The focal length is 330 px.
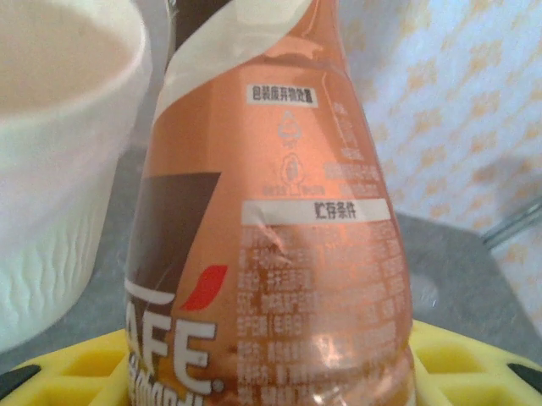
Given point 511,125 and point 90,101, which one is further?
point 511,125

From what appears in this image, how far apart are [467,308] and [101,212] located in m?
0.68

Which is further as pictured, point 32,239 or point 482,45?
point 482,45

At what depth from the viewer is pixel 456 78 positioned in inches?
20.76

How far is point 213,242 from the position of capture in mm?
56

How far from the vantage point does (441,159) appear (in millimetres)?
658

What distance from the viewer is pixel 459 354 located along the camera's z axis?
6.8cm

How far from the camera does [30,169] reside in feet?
0.56

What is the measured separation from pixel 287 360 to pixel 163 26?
495 millimetres

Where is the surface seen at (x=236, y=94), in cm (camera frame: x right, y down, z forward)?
(-0.6, -2.1, 6.3)

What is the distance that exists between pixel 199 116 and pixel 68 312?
0.40m

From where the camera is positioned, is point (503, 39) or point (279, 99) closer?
point (279, 99)

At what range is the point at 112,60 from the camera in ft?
0.89

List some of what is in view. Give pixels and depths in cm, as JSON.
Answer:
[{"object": "orange-brown labelled bottle", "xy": [271, 254], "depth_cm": 5.5}]

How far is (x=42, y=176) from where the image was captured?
183mm

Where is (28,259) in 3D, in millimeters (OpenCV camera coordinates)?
(-170, 40, 236)

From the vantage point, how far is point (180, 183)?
61mm

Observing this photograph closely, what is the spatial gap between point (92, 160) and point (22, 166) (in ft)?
0.19
